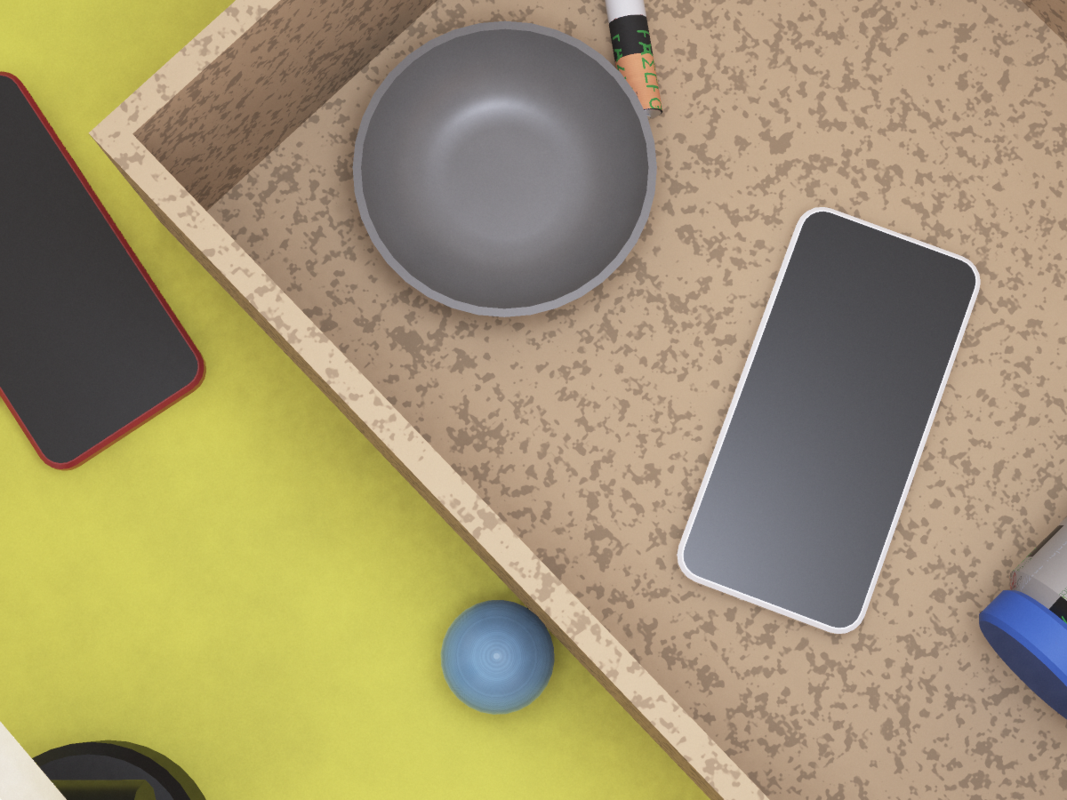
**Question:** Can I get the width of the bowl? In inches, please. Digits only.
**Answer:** 4.2

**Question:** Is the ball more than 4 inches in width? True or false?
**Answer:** False

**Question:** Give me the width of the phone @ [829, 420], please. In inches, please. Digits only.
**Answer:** 2.8

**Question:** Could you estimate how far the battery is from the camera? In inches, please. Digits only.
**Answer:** 28.8

